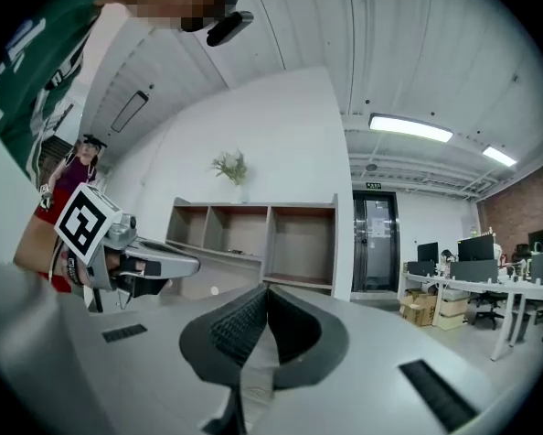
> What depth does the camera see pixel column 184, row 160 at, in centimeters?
99.1 cm.
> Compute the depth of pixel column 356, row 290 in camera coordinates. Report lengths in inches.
90.7 in.
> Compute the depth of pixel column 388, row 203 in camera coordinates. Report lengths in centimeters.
244.8 cm.
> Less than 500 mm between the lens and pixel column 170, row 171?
No.
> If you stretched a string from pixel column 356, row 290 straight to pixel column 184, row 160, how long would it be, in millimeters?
3325 mm.
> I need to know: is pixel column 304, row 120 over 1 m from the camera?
No.
